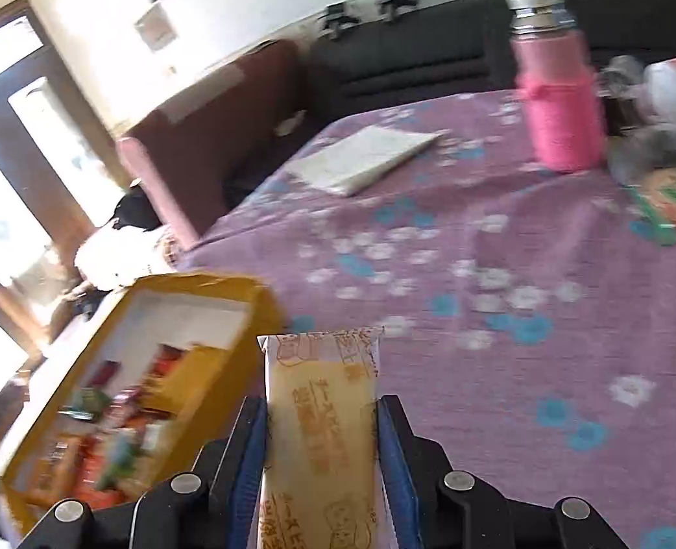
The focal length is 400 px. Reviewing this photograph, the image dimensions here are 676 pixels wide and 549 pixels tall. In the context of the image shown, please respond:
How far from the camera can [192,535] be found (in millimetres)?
61

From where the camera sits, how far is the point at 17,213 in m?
2.325

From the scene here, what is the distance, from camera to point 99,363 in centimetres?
40.7

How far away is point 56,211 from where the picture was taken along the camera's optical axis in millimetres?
2603

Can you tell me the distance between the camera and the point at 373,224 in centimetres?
41.7

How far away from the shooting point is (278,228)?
0.471 meters

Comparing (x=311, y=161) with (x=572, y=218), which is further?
(x=311, y=161)

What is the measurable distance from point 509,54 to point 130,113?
2820mm

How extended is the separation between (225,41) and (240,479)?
237.4 centimetres

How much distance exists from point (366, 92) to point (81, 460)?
1541 millimetres

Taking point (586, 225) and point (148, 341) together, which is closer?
point (586, 225)

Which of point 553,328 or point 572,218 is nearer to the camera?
point 553,328

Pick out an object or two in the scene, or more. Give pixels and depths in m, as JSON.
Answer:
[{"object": "slim yellow biscuit packet", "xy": [325, 455], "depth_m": 0.106}]

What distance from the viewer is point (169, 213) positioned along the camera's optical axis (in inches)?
57.66

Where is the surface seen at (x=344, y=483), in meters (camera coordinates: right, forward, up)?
(0.002, 0.102, -0.059)

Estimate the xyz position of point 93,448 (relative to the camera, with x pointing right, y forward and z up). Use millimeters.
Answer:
(-226, 294, -158)

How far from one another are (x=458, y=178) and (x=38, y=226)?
3.233m

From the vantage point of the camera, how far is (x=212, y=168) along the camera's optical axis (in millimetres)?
1477
